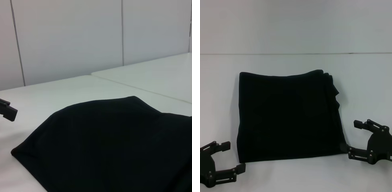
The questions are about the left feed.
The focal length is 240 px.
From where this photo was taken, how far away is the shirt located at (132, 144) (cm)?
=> 35.8 centimetres.
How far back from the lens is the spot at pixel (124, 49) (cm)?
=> 99.1 centimetres, roughly.
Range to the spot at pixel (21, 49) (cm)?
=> Its depth is about 79.3 centimetres.
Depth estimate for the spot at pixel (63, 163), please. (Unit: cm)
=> Roughly 33.4 centimetres.
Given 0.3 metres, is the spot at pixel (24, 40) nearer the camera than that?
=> nope
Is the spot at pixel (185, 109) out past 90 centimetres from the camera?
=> nope
